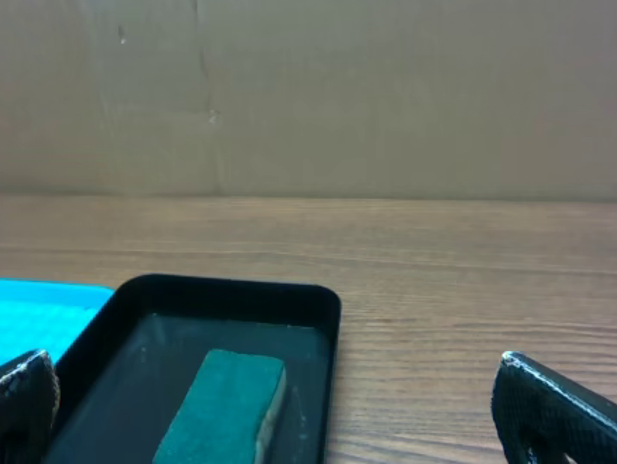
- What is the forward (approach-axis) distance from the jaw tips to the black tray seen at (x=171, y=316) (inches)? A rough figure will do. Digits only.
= 10
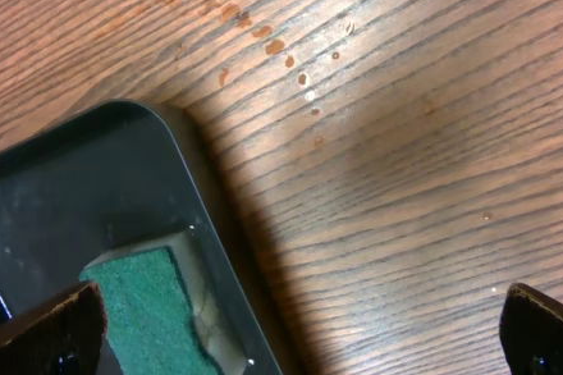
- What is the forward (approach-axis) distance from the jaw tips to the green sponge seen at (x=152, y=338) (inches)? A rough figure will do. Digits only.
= 3
